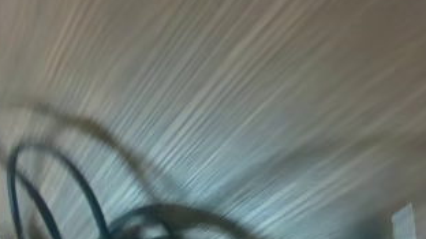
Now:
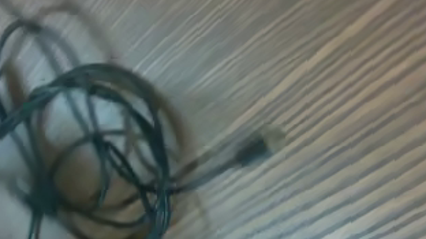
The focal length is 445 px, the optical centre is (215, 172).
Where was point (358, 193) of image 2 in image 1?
out of view
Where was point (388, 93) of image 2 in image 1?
out of view
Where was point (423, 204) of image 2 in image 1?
out of view
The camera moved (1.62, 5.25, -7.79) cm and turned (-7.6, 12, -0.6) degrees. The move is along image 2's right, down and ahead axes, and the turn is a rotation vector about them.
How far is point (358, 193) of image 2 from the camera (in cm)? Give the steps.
In image 1: out of view, so can't triangulate
Depth by eye: about 21.0 cm
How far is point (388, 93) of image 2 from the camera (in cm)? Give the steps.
In image 1: out of view, so can't triangulate
Depth by eye: about 18.9 cm
